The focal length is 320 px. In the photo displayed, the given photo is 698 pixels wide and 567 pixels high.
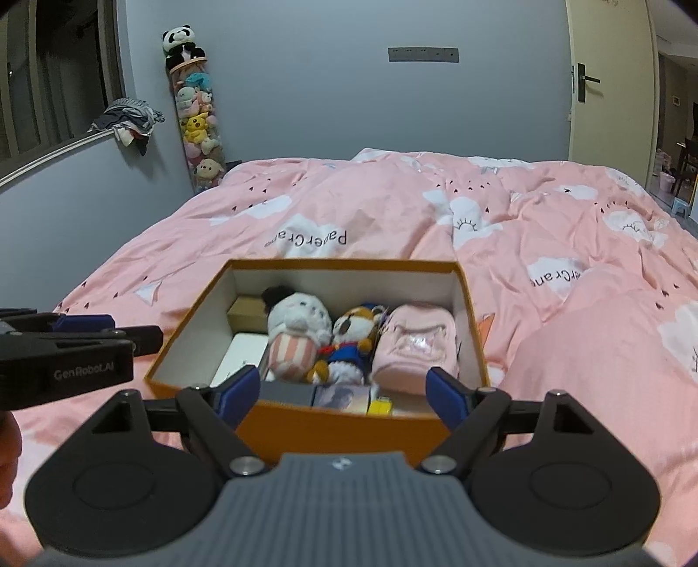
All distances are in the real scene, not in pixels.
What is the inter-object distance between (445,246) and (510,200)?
1.137 feet

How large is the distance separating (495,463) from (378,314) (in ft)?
1.109

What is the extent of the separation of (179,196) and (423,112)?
5.588 feet

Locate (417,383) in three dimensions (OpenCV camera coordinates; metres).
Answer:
(0.076, 0.094, 0.324)

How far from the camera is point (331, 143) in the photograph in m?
1.957

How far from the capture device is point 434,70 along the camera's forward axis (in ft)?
5.147

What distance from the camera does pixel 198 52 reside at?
156.9 cm

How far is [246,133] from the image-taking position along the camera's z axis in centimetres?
198.1

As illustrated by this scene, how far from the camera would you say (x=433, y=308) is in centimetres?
40.1

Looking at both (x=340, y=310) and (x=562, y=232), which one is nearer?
(x=340, y=310)

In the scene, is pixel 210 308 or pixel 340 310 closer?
pixel 210 308

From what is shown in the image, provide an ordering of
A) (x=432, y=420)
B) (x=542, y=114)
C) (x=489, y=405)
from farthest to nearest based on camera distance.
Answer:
(x=542, y=114)
(x=432, y=420)
(x=489, y=405)

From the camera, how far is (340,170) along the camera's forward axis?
70.9cm

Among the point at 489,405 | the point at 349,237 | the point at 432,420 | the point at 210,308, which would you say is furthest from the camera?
the point at 349,237

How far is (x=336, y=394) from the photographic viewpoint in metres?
0.332

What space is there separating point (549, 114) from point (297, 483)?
7.485 ft

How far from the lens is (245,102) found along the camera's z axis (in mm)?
1842

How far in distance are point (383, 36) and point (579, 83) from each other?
1.250 metres

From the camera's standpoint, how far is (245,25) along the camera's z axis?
1.512 m

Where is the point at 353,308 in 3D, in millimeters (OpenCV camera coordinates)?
(12, 20, 432)

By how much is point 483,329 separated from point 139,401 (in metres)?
0.418

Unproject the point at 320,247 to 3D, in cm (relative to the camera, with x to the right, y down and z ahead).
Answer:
(-4.3, -8.1, 58.2)

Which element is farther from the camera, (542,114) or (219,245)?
(542,114)
